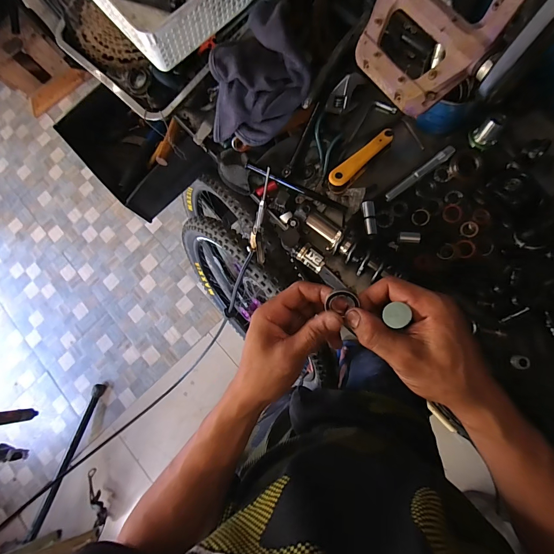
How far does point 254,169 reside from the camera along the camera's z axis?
527mm

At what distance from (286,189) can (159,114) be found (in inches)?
9.16

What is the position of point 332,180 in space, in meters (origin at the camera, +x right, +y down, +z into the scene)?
(0.090, -0.155, 0.516)

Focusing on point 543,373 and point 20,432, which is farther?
point 20,432

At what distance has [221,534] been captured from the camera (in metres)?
0.28

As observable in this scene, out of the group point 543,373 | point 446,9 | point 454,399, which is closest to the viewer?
point 446,9

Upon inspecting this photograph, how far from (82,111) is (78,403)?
126.8 cm

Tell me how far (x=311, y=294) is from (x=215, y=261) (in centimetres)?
109.0

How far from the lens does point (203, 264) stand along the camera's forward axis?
1.23m

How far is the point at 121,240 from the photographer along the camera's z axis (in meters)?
1.54

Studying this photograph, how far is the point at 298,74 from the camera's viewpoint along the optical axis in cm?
46.7

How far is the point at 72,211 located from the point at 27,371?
0.79 metres

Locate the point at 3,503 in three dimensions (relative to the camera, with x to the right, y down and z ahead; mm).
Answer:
(-1253, 1040, 1477)

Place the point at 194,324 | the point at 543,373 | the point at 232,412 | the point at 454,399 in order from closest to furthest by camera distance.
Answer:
the point at 454,399 → the point at 232,412 → the point at 543,373 → the point at 194,324

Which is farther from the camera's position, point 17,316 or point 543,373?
point 17,316

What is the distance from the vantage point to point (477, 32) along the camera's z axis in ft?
0.69

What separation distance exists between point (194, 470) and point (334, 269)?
353mm

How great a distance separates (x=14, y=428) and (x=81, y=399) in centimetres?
32.8

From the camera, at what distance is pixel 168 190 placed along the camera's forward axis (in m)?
0.83

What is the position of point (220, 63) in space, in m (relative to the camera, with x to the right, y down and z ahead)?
(-0.082, -0.308, 0.466)

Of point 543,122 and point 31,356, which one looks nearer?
point 543,122

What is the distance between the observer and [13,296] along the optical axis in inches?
60.86

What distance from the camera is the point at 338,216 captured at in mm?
552
